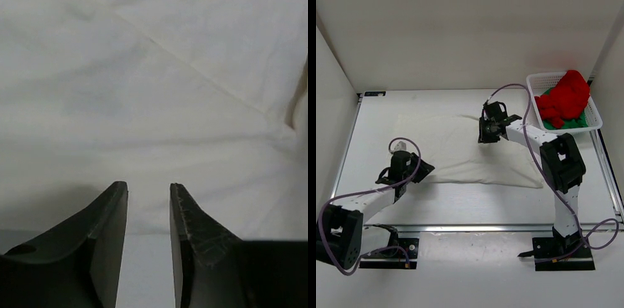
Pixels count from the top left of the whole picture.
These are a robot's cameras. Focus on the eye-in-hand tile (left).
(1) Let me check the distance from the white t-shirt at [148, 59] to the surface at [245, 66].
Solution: It's about 98 millimetres.
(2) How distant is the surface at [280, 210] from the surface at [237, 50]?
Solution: About 184 millimetres.
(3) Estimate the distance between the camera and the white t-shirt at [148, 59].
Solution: Roughly 192 millimetres.
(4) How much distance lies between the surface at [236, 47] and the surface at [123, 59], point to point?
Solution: About 103 millimetres, straight-line.
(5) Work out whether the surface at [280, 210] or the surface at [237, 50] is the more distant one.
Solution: The surface at [280, 210] is further.
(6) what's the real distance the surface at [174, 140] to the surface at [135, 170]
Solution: Straight line: 36 millimetres.
